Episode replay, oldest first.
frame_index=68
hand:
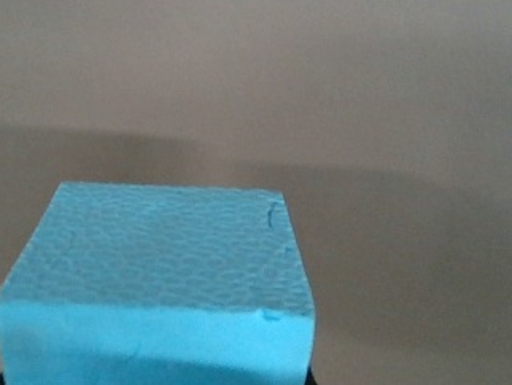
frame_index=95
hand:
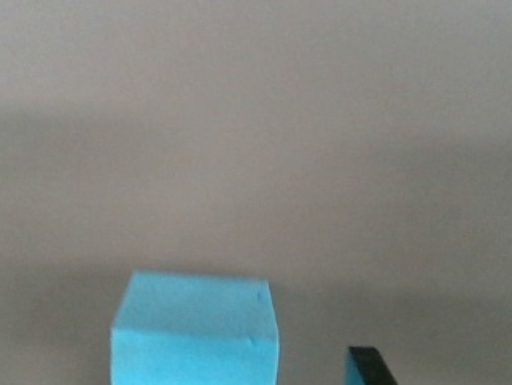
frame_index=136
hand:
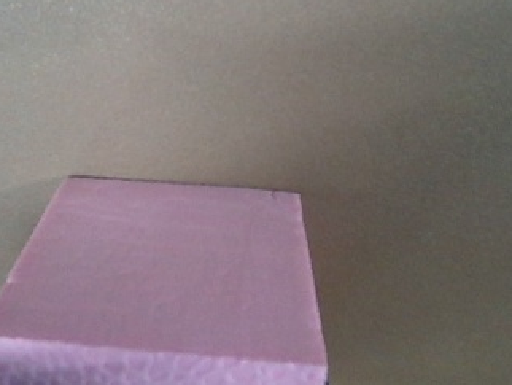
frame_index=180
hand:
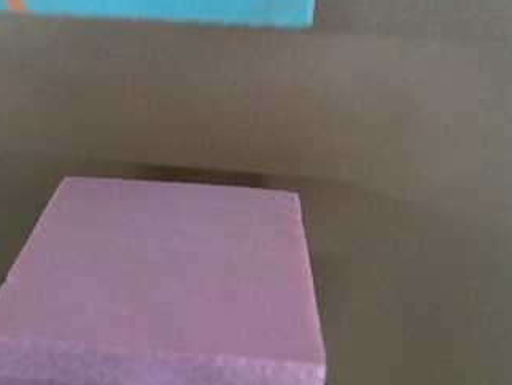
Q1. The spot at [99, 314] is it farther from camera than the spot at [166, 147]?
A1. nope

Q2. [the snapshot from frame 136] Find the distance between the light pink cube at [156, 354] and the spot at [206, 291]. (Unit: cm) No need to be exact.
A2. 2 cm

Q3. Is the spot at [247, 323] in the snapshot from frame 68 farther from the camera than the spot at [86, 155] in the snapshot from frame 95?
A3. nope

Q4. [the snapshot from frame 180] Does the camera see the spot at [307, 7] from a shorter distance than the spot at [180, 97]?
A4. yep

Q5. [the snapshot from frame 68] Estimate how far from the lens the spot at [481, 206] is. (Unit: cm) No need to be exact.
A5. 24 cm

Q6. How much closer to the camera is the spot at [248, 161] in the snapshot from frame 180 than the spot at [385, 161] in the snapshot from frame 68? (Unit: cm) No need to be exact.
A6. 5 cm

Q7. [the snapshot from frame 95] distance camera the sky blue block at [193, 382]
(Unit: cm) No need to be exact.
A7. 21 cm

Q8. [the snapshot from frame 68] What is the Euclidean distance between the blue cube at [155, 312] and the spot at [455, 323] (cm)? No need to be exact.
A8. 18 cm

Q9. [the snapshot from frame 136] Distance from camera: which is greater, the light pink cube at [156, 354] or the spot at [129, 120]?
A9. the spot at [129, 120]

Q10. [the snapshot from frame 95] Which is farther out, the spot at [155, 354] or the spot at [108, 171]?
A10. the spot at [108, 171]

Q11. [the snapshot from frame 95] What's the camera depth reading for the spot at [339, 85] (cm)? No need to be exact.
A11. 24 cm

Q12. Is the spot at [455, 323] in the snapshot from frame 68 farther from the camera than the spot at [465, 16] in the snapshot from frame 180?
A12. yep

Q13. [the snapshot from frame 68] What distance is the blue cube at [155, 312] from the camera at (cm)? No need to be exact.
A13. 11 cm

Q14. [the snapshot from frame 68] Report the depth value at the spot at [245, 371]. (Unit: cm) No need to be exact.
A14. 12 cm

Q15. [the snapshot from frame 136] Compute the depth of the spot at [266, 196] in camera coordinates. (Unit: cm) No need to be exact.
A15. 15 cm

